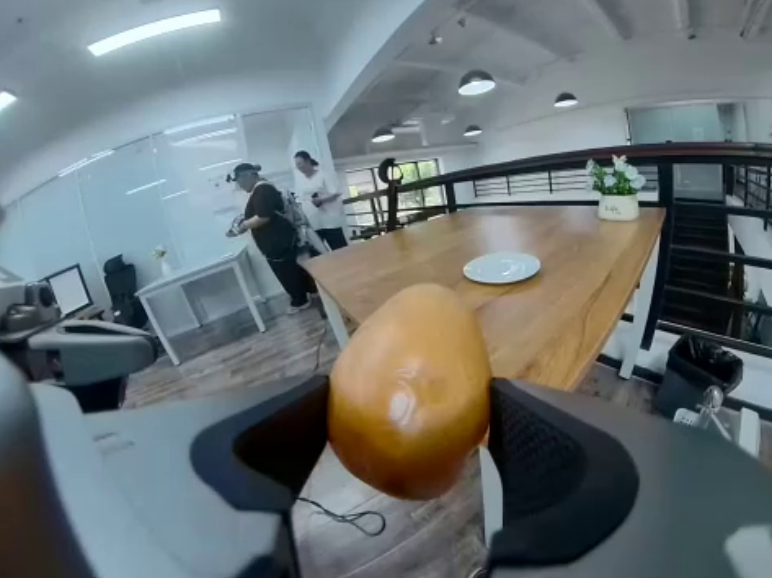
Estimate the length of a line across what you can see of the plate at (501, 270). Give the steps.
Real size ~ 15.6 cm
Edges: (464, 268), (541, 268)
Apparent size = 541 - 464 = 77 px
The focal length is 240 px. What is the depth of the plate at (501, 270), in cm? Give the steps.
Depth = focal length * real size / apparent size = 240 * 15.6 / 77 = 48.6 cm
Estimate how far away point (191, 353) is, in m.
1.893
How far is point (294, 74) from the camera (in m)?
2.757
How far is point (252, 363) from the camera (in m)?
1.642
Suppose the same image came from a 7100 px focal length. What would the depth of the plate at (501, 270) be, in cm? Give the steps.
Depth = focal length * real size / apparent size = 7100 * 15.6 / 77 = 1438.4 cm
